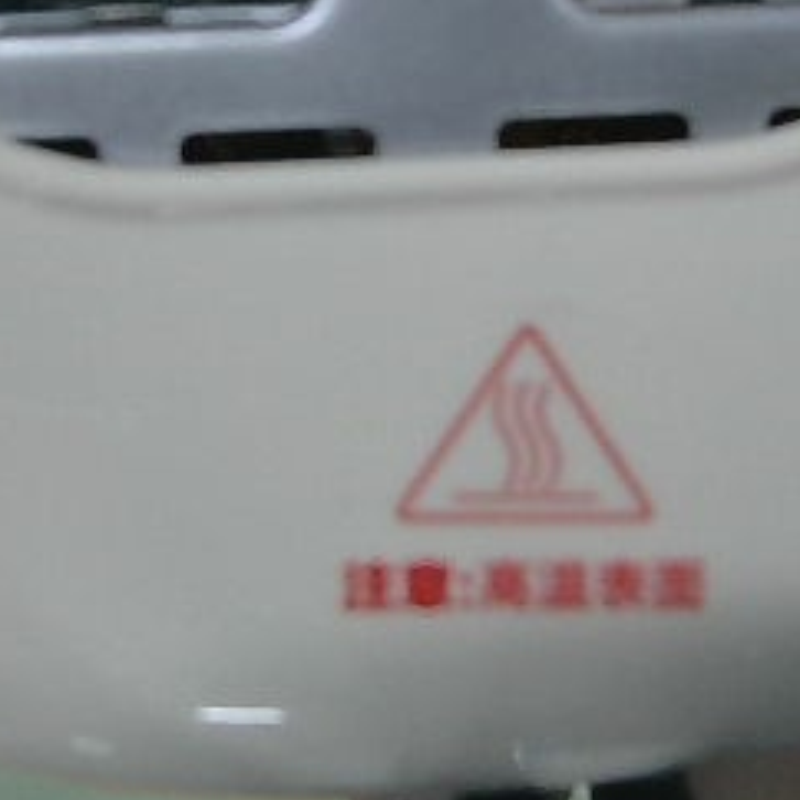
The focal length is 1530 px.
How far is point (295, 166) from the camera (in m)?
0.105
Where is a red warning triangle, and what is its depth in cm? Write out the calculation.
Pixel: (523, 451)
Opposite edges: (525, 328), (525, 520)
Apparent span = 520 - 328 = 192 px
True span ≈ 1.4 cm
Distance from the camera = focal length × true span / apparent span = 1530 × 1.4 / 192 = 11.2 cm
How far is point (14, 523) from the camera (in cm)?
10.6
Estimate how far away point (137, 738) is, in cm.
11.0
